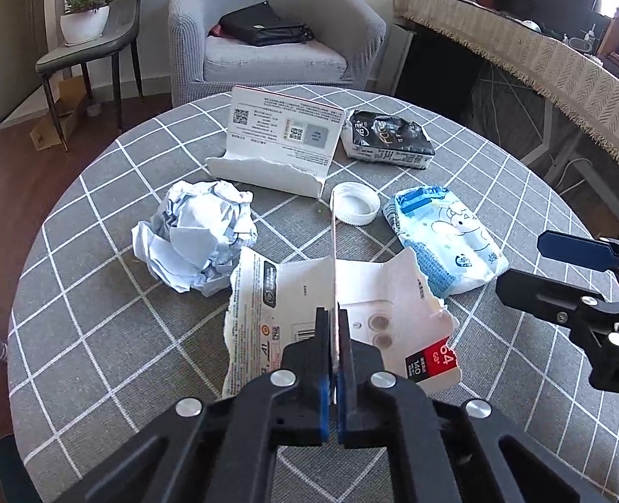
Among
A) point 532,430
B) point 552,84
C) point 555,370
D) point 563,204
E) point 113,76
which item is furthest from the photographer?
point 113,76

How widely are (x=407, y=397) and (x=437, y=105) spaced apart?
5.551 feet

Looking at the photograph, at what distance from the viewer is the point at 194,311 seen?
139mm

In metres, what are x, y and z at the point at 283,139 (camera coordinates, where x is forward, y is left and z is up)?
(0.195, 0.018, 0.074)

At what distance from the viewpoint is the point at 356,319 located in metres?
0.133

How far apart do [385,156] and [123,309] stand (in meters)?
0.204

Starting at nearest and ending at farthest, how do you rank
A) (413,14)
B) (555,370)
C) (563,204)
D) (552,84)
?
(555,370) < (563,204) < (552,84) < (413,14)

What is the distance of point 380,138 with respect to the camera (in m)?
0.227

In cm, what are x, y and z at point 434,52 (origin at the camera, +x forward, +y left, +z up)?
(116.1, -58.2, 94.9)

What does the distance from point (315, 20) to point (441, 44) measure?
24.86 inches

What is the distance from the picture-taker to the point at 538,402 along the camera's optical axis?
123 millimetres

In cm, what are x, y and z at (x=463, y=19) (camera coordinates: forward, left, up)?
(82.4, -57.6, 89.1)

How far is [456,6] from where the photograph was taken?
83.2cm

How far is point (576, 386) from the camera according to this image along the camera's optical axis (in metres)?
0.127

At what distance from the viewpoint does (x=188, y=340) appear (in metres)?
0.129

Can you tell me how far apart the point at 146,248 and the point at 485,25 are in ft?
3.975

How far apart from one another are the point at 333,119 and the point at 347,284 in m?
0.105

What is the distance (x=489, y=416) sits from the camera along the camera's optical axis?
0.058m

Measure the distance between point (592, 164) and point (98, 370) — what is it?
1232mm

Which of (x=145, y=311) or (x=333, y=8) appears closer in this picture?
(x=145, y=311)

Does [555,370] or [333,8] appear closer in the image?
[555,370]

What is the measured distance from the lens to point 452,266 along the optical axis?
0.498 ft

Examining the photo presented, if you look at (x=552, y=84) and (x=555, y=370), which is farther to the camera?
(x=552, y=84)
